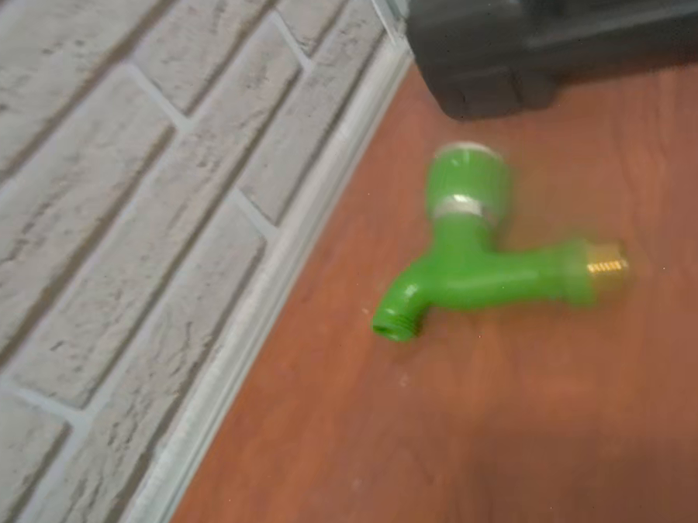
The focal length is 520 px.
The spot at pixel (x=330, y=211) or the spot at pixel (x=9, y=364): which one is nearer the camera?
spot at pixel (x=9, y=364)
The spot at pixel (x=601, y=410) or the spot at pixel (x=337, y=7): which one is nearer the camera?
spot at pixel (x=601, y=410)
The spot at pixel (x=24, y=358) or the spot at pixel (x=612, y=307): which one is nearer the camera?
spot at pixel (x=612, y=307)
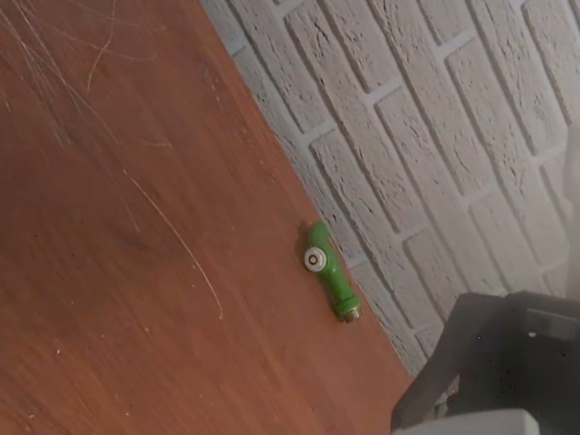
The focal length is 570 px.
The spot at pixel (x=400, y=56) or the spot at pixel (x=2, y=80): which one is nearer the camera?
spot at pixel (x=2, y=80)
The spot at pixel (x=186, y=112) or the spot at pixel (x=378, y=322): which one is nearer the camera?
spot at pixel (x=186, y=112)
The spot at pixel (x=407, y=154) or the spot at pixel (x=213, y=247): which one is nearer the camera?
spot at pixel (x=213, y=247)
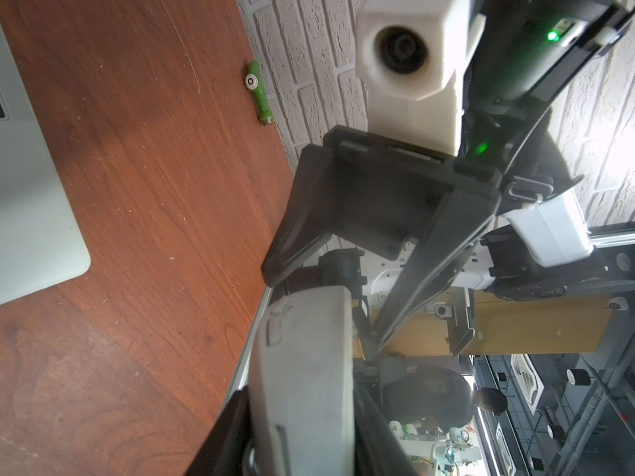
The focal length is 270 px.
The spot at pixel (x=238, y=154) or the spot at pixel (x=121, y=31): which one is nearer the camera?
spot at pixel (x=121, y=31)
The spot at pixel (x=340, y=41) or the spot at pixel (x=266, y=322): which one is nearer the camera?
spot at pixel (x=266, y=322)
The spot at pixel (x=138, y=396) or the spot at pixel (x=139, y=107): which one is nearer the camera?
spot at pixel (x=138, y=396)
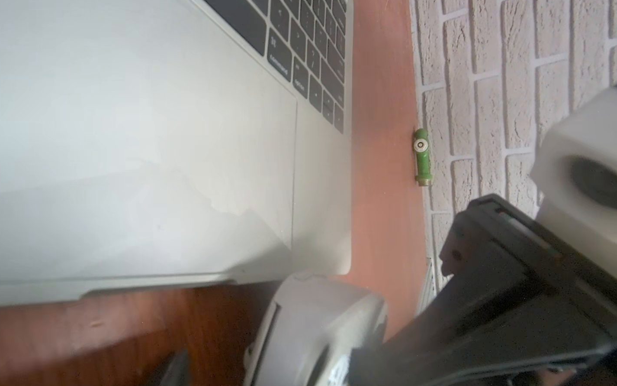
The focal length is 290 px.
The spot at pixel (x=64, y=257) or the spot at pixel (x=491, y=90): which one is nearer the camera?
spot at pixel (x=64, y=257)
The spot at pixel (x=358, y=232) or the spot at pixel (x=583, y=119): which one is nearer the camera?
spot at pixel (x=583, y=119)
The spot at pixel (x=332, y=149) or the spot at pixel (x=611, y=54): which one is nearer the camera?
spot at pixel (x=332, y=149)
